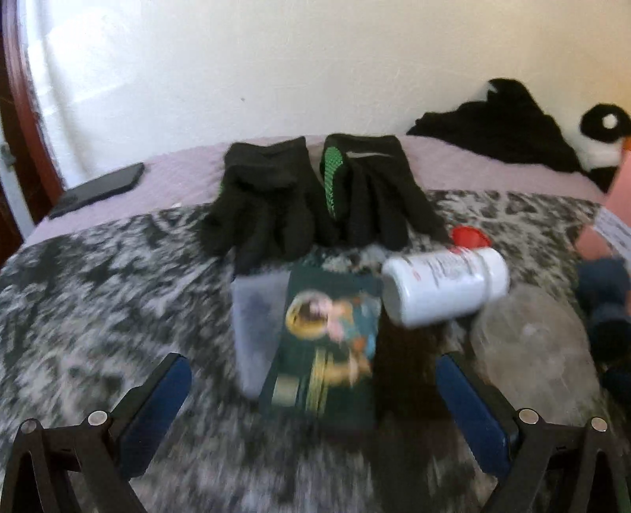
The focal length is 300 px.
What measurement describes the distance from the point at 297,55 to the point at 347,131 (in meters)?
0.150

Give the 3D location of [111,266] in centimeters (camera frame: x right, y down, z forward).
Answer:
(-17.1, -0.1, 20.6)

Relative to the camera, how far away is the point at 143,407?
62 millimetres

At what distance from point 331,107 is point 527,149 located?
0.328m

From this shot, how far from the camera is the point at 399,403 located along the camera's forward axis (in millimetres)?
137

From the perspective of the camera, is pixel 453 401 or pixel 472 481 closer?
pixel 453 401

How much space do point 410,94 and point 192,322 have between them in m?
0.441

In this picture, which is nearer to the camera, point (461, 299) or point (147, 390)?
point (147, 390)

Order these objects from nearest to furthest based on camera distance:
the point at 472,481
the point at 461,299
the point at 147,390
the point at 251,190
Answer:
1. the point at 147,390
2. the point at 472,481
3. the point at 461,299
4. the point at 251,190

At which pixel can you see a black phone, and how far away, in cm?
(98,189), 31.0 cm

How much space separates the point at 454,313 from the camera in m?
0.154

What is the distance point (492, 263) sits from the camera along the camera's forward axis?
0.520 feet

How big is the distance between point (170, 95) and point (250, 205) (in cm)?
32.6

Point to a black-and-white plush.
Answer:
[603,138]

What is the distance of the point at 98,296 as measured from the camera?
0.600ft

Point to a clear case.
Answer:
(258, 315)

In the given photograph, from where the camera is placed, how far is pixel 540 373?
138 millimetres

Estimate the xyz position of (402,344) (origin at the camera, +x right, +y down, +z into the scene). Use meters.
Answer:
(0.050, 0.044, 0.161)

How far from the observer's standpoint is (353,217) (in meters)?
0.216

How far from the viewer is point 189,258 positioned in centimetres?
20.9

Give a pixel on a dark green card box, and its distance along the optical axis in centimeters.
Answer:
(327, 343), 11.5 centimeters

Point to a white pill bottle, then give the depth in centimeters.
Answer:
(445, 284), 14.9 centimeters
